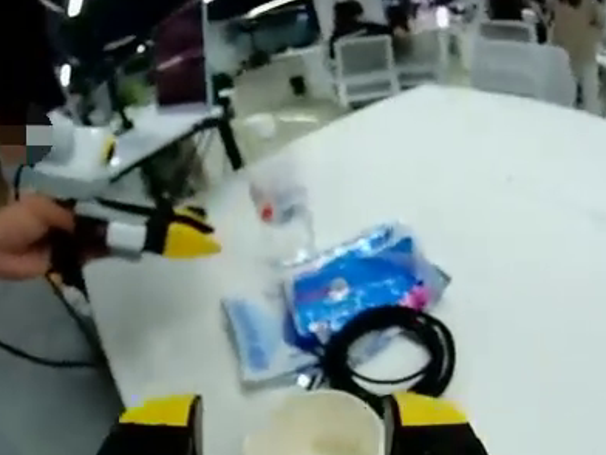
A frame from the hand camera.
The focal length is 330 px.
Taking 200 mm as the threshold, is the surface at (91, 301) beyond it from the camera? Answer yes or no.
yes
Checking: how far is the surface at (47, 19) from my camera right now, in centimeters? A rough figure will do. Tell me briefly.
The surface at (47, 19) appears at a camera distance of 227 cm.
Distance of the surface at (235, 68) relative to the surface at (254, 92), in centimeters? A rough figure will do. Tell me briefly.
Taking depth into account, the surface at (254, 92) and the surface at (235, 68) are 46 cm apart.
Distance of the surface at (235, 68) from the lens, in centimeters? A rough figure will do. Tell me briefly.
The estimated depth of the surface at (235, 68) from the camera is 436 cm.
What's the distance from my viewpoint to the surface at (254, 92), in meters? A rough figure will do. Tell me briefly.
The camera is separated from the surface at (254, 92) by 4.57 m.
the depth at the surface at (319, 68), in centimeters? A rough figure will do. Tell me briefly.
Seen from the camera, the surface at (319, 68) lies at a depth of 386 cm.
